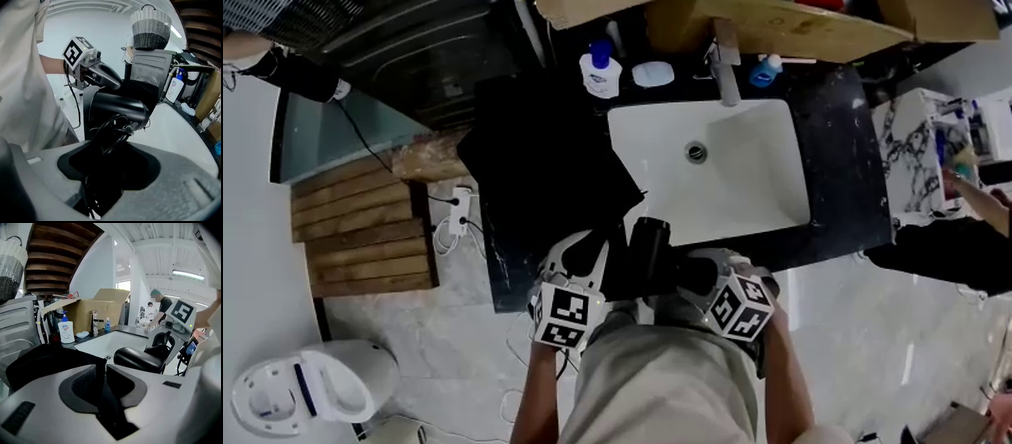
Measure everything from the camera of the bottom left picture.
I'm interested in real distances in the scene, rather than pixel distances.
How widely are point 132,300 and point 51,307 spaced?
5.733 feet

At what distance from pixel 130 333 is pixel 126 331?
0.167ft

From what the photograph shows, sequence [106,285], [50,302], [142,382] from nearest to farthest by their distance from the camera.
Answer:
1. [142,382]
2. [106,285]
3. [50,302]

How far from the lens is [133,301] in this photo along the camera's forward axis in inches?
62.32

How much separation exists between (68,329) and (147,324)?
1543 millimetres

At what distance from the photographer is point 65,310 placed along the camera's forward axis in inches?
22.28

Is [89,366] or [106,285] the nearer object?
[89,366]

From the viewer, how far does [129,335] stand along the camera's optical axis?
0.557 meters

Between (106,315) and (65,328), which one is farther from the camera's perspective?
(106,315)

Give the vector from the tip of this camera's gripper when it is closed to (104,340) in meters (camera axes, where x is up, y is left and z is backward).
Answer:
(-0.001, 0.039, -0.414)

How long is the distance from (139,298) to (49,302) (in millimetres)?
2494

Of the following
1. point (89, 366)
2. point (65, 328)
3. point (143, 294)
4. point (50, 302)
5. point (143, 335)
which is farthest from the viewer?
point (143, 294)

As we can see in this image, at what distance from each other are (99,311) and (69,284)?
77.20 inches

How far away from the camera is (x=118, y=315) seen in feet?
2.578

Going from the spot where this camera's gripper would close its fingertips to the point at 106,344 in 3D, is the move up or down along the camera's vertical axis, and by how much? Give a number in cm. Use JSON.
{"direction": "down", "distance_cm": 4.1}

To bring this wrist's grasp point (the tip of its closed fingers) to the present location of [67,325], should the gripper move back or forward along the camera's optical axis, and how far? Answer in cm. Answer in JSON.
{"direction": "forward", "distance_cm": 16.8}

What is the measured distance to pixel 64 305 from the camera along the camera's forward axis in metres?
0.288

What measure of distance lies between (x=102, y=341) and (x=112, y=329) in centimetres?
20.3

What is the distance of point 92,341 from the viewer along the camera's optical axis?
41.9 cm

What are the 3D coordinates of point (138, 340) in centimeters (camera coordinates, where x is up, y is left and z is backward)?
(-5.6, -22.4, -50.5)

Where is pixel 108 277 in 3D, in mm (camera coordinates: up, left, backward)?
(954, 5, -906)

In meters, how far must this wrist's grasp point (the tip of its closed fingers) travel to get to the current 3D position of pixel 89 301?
0.437

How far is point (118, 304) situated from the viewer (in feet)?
2.299

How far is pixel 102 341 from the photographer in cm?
50.9

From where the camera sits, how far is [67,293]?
1.714m

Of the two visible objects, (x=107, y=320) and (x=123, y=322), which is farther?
(x=123, y=322)

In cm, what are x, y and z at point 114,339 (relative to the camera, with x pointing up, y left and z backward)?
(-5.7, -3.8, -59.2)
